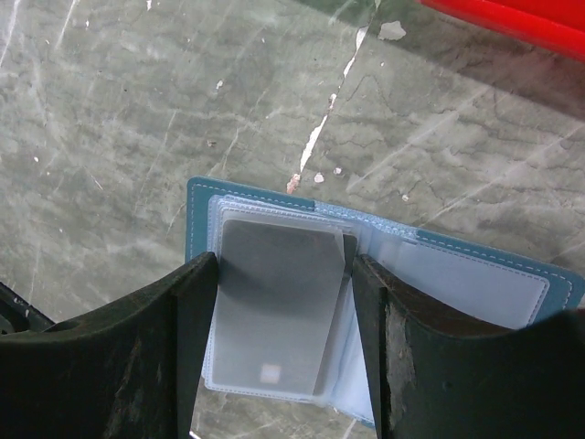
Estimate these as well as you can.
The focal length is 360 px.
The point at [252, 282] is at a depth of 0.15 m.
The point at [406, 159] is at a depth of 0.14 m.
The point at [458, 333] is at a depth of 0.07 m.
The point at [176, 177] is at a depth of 0.18 m.
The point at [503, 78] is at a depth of 0.12 m.
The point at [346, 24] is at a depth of 0.13 m.
